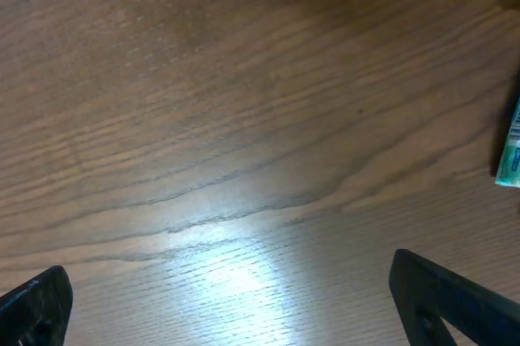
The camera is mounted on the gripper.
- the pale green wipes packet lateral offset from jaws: 7.3 inches right
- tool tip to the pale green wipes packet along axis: 4.3 inches
